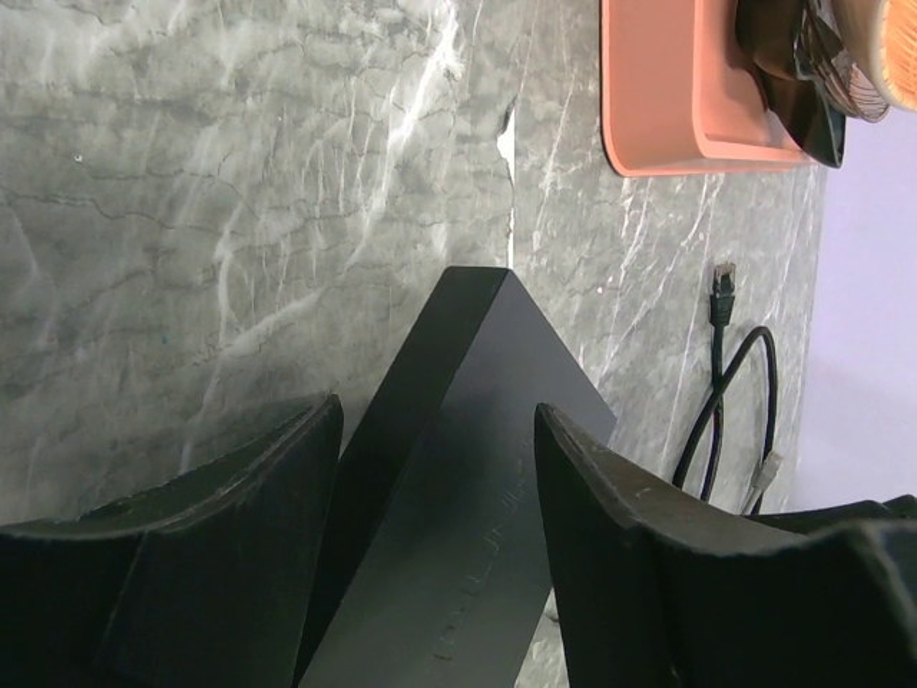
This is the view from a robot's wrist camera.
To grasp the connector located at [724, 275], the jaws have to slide right.
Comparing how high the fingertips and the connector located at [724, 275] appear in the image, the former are lower.
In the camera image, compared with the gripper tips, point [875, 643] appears lower.
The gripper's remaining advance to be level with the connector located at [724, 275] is 191 millimeters.
